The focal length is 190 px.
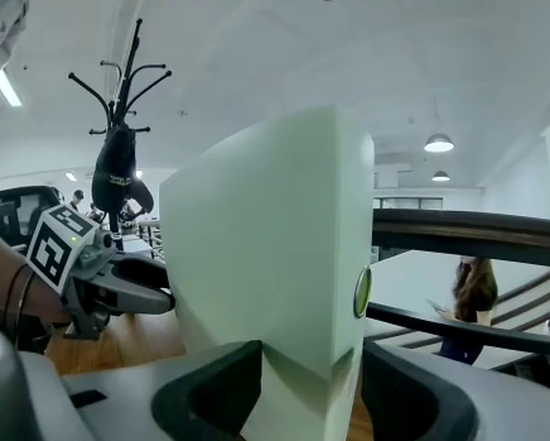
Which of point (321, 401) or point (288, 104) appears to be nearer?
point (321, 401)

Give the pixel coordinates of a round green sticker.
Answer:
(361, 289)

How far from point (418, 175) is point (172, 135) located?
22.488ft

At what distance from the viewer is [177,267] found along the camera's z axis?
16.1 centimetres

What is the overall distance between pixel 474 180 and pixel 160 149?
331.89 inches

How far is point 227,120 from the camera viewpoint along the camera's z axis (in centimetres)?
451.7

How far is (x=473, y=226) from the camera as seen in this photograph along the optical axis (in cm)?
21.3

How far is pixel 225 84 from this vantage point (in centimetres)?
332.7

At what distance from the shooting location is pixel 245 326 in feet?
0.35

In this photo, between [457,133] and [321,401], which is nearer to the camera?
[321,401]

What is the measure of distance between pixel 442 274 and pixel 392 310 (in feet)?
4.85

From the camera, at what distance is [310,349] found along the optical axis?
0.08 meters

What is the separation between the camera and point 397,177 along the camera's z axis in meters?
5.45

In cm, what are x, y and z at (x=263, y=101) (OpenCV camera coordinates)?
(-31.6, -252.9, 388.3)

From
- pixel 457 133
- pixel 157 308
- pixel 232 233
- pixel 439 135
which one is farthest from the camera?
pixel 457 133

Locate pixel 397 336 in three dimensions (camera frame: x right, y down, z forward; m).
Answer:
(1.222, 1.164, 1.454)

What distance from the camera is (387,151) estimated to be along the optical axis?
17.319ft

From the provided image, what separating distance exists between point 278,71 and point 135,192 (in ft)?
11.43
